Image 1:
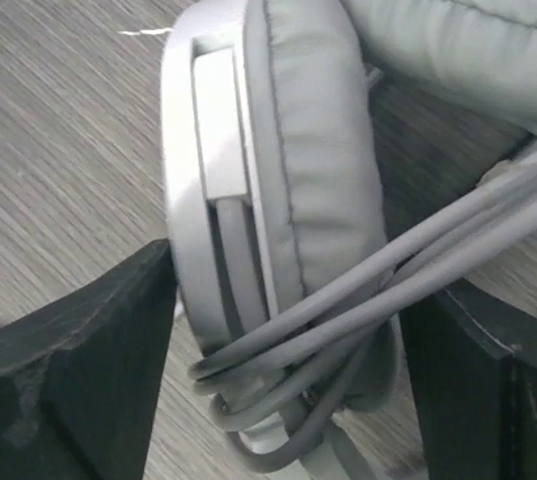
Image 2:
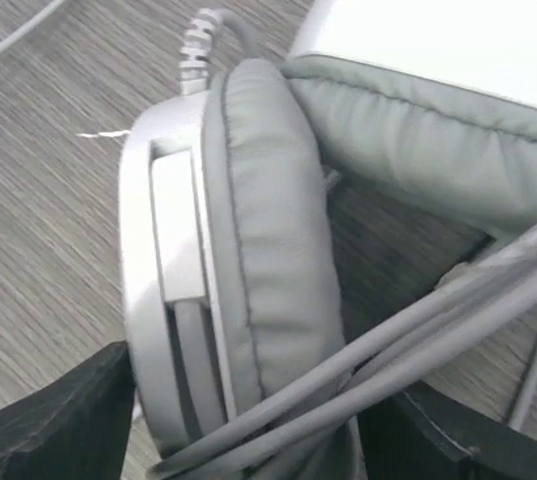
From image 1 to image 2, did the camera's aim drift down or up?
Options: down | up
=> up
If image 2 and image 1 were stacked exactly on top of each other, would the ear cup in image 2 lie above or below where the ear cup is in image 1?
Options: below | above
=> below
